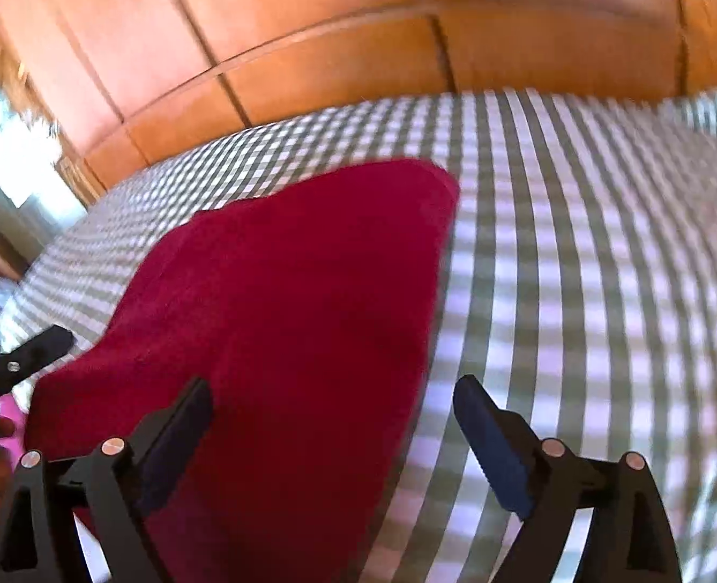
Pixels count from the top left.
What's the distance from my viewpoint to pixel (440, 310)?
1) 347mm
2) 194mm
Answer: 2
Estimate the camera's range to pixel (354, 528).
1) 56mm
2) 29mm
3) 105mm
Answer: 3
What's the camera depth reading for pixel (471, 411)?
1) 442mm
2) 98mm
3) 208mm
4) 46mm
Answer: 2
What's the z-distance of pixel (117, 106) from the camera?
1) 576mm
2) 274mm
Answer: 1
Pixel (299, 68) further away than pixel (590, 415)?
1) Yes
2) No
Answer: 1
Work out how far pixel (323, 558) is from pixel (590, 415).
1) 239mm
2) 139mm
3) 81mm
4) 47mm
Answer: 2
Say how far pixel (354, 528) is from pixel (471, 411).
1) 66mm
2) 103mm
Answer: 1
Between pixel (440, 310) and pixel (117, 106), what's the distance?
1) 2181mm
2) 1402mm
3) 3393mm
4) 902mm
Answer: 4
